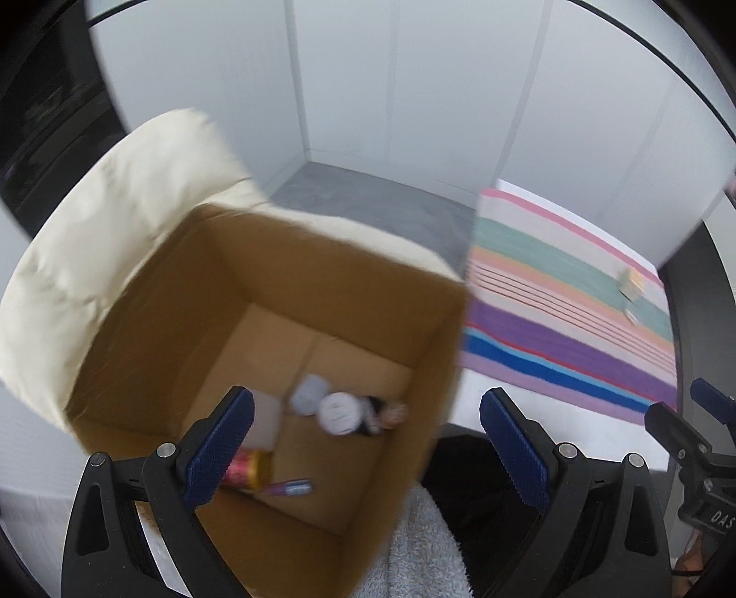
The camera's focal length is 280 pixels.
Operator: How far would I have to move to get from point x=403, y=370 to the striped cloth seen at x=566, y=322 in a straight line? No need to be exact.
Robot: The actual distance between point x=403, y=370 and the striped cloth seen at x=566, y=322 is close to 29 cm.
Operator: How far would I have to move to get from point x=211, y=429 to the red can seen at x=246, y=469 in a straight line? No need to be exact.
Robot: The actual distance between point x=211, y=429 and the red can seen at x=246, y=469 is close to 24 cm.
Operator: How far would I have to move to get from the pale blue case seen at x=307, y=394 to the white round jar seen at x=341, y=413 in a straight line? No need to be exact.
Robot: The actual distance between the pale blue case seen at x=307, y=394 and the white round jar seen at x=341, y=413 is close to 5 cm.
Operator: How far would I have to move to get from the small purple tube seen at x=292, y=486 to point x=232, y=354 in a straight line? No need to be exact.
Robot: The actual distance between the small purple tube seen at x=292, y=486 and point x=232, y=354 is close to 21 cm.
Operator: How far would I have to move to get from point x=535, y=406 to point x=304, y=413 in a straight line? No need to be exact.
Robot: The actual distance between point x=535, y=406 and point x=304, y=413 is close to 32 cm.
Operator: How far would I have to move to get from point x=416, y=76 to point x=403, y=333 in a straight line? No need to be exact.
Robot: The actual distance between point x=416, y=76 and point x=403, y=333 is close to 95 cm.
